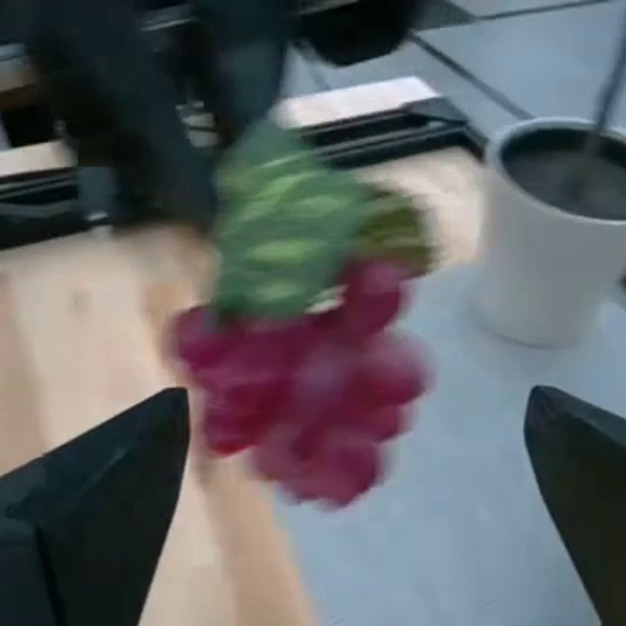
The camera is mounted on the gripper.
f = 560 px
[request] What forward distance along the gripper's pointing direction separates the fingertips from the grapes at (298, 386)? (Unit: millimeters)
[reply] 20 millimeters
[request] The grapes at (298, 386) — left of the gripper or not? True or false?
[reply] True
